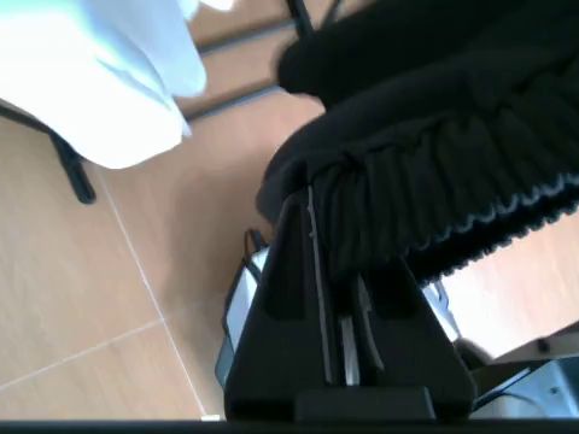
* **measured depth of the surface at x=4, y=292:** 1.064 m
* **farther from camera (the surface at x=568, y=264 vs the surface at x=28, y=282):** the surface at x=568, y=264
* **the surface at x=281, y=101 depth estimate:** 1.151 m
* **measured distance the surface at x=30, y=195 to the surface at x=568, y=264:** 1.692 m
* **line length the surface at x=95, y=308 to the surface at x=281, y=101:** 0.784 m
